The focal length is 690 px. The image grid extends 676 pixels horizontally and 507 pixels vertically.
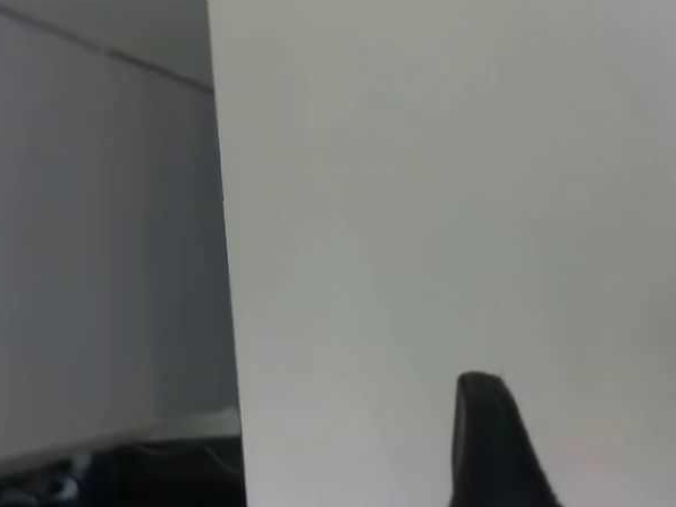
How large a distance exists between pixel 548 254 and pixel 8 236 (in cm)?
55.9

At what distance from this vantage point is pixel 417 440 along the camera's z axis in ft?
1.57

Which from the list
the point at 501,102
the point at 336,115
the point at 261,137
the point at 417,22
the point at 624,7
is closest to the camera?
the point at 624,7

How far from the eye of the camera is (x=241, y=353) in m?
0.56

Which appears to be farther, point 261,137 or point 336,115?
point 261,137

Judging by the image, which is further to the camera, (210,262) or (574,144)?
(210,262)

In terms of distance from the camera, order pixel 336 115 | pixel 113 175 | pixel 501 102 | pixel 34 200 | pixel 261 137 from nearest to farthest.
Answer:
pixel 501 102
pixel 336 115
pixel 261 137
pixel 34 200
pixel 113 175

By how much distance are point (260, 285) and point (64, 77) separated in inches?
16.34

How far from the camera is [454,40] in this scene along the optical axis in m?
0.48

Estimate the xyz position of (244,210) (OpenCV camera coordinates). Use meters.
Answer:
(-0.076, -0.035, 0.568)

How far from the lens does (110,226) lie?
2.716 feet

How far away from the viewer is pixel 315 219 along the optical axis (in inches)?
20.89

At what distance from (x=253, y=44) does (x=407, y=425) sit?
0.32 meters

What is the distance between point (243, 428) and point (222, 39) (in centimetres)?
32.2

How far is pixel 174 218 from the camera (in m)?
0.90

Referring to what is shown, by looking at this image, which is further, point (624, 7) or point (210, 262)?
point (210, 262)

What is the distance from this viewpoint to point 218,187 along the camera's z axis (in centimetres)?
96.8

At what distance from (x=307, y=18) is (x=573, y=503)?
0.39 m

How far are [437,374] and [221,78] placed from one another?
0.30 metres

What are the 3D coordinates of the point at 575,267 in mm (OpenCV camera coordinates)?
(146, 8, 430)

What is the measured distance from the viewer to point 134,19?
34.42 inches

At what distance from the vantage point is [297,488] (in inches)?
20.84

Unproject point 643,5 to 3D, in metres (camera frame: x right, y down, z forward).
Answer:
(0.181, -0.147, 0.417)
